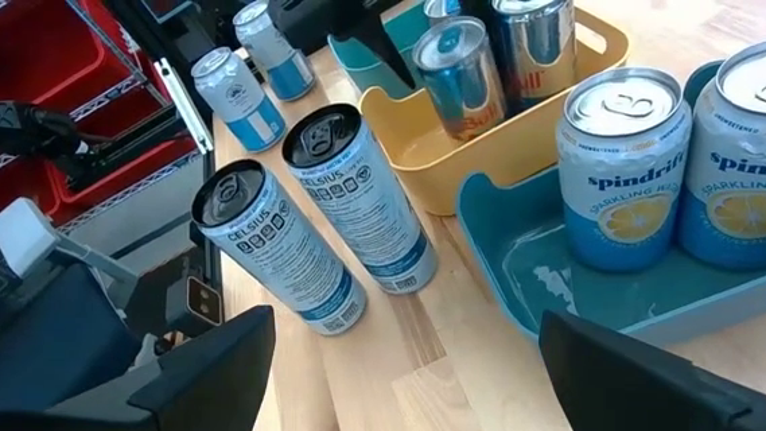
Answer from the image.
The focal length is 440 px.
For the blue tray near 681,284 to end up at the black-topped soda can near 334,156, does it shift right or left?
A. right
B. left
B
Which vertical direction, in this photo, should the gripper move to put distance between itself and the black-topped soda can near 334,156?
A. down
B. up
A
